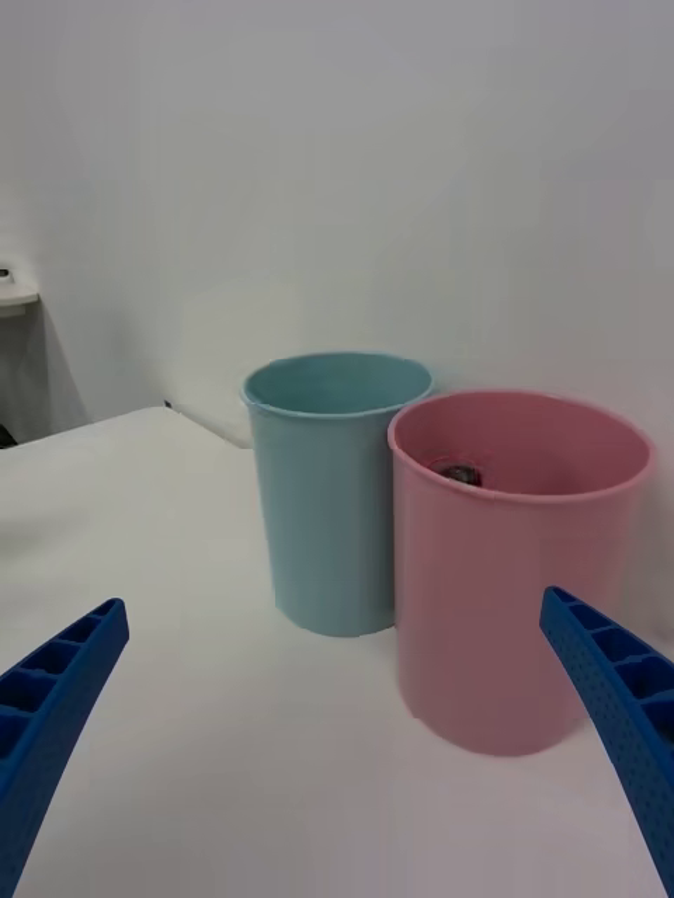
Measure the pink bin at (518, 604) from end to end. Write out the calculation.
True size ≈ 26.5 cm
Endpoints: (521, 392), (521, 755)
Apparent size = 755 - 392 = 363 px
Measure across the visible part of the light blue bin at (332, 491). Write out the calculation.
True size ≈ 25.9 cm
Endpoints: (298, 623), (342, 353)
Apparent size = sqrt((342 - 298)^2 + (623 - 353)^2) = 274 px
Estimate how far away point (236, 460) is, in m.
0.823
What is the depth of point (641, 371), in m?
0.374
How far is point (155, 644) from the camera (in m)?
0.501
